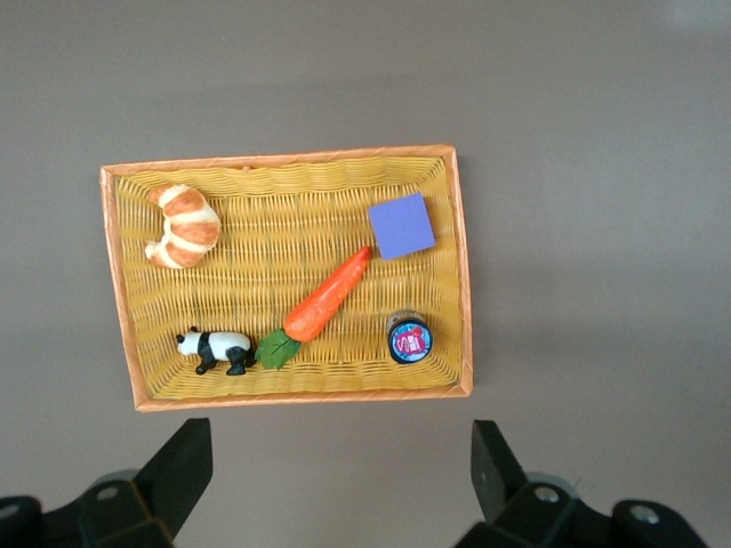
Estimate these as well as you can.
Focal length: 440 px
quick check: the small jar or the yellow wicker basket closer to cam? the small jar
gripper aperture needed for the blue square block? 5.9 cm
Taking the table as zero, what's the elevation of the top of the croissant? 5.3 cm
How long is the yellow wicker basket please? 39.7 cm
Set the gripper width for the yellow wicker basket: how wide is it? 27.7 cm
